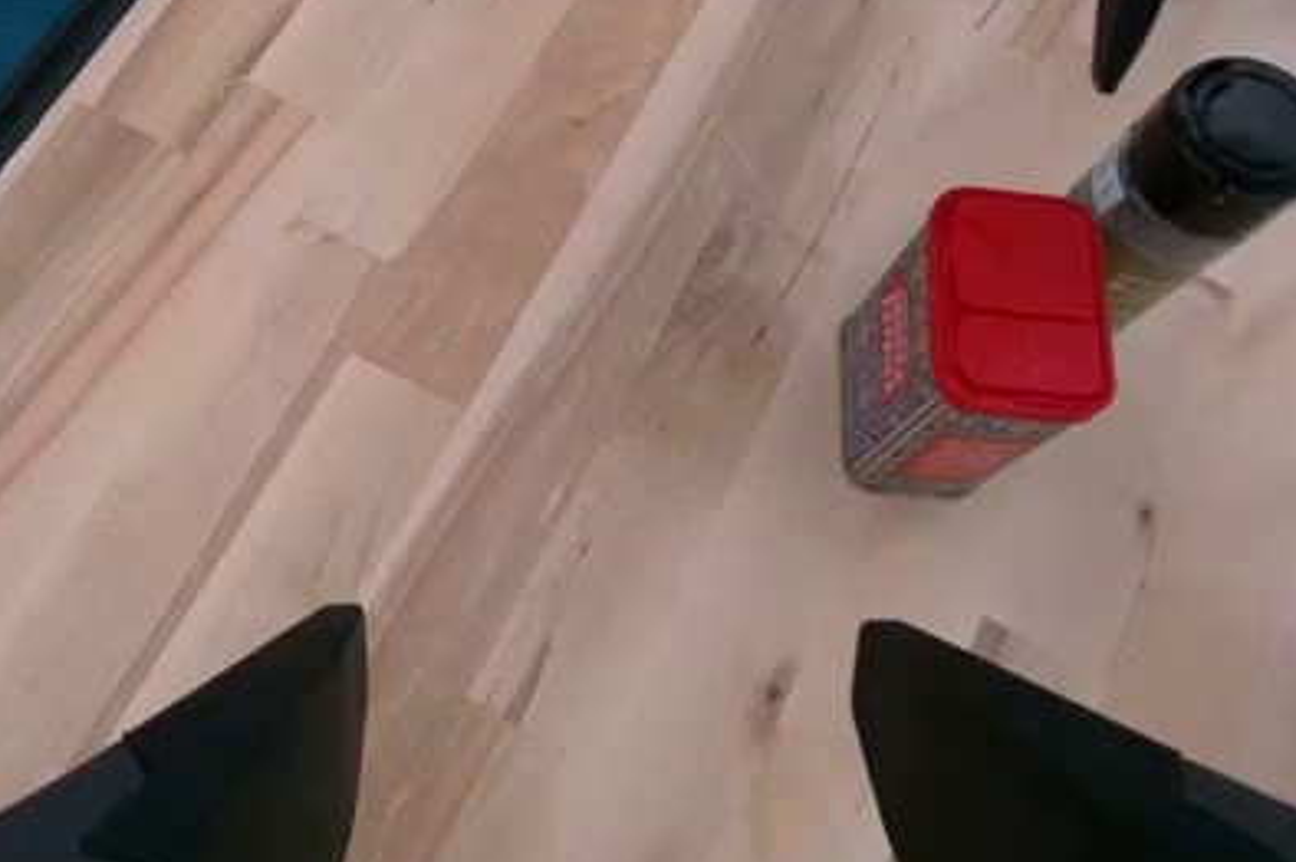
width of the lid at pixel (x=1021, y=337): 4.6 centimetres
depth at the lid at pixel (x=1021, y=337): 28.0 centimetres
